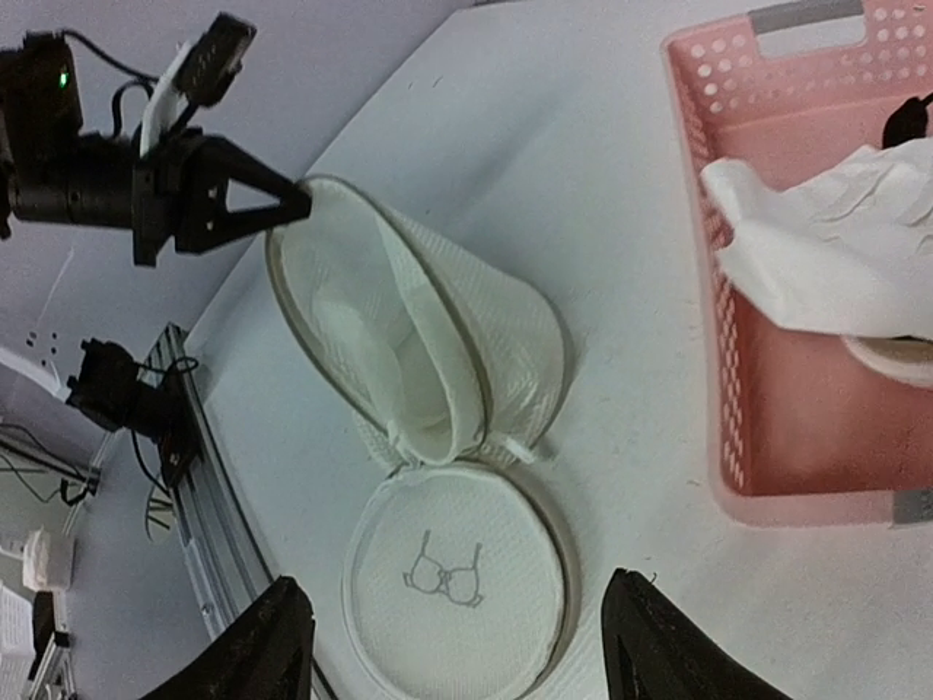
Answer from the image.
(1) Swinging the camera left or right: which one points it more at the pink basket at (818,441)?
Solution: right
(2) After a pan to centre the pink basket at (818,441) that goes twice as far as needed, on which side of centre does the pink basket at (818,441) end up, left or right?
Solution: left
